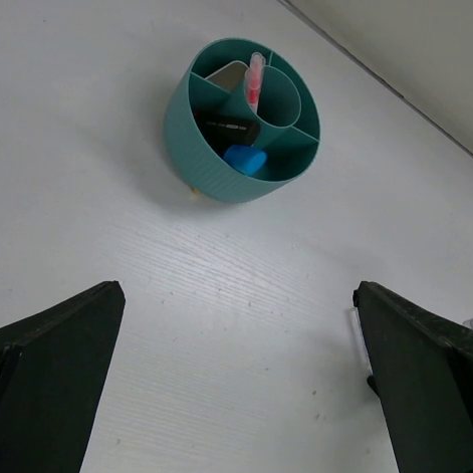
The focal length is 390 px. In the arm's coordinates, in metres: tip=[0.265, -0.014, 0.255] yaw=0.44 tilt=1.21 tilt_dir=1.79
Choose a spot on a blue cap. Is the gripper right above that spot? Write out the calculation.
Blue cap: pixel (246, 160)
Where the gripper would land: (114, 326)
Error right in the image: about 0.076 m
Error up in the image: about 0.135 m
Image right, in the arm's axes = (cos(yaw), sin(yaw)) = (cos(0.44), sin(0.44)) = (0.905, 0.426)
Image up, in the arm's axes = (-sin(yaw), cos(yaw)) = (-0.426, 0.905)
Move = error right * image right + error up * image up = 0.076 * (0.905, 0.426) + 0.135 * (-0.426, 0.905) = (0.011, 0.155) m
Goal = tip + move = (0.265, -0.014) + (0.011, 0.155) = (0.276, 0.141) m
Length of the move = sqrt(0.011^2 + 0.155^2) = 0.155 m
Lined up (within 0.02 m)? 0.155 >= 0.02, so no
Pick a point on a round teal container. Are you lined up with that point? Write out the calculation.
Round teal container: pixel (288, 120)
Where the gripper would land: (114, 326)
Error right in the image: about 0.124 m
Error up in the image: about 0.191 m
Image right, in the arm's axes = (cos(yaw), sin(yaw)) = (cos(0.44), sin(0.44)) = (0.905, 0.426)
Image up, in the arm's axes = (-sin(yaw), cos(yaw)) = (-0.426, 0.905)
Move = error right * image right + error up * image up = 0.124 * (0.905, 0.426) + 0.191 * (-0.426, 0.905) = (0.031, 0.226) m
Goal = tip + move = (0.265, -0.014) + (0.031, 0.226) = (0.296, 0.212) m
Length of the move = sqrt(0.031^2 + 0.226^2) = 0.228 m
Lined up (within 0.02 m)? 0.228 >= 0.02, so no
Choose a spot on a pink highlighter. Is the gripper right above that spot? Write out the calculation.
Pink highlighter: pixel (257, 62)
Where the gripper would land: (114, 326)
Error right in the image: about 0.071 m
Error up in the image: about 0.210 m
Image right, in the arm's axes = (cos(yaw), sin(yaw)) = (cos(0.44), sin(0.44)) = (0.905, 0.426)
Image up, in the arm's axes = (-sin(yaw), cos(yaw)) = (-0.426, 0.905)
Move = error right * image right + error up * image up = 0.071 * (0.905, 0.426) + 0.210 * (-0.426, 0.905) = (-0.025, 0.220) m
Goal = tip + move = (0.265, -0.014) + (-0.025, 0.220) = (0.240, 0.206) m
Length of the move = sqrt((-0.025)^2 + 0.220^2) = 0.221 m
Lined up (within 0.02 m)? 0.221 >= 0.02, so no
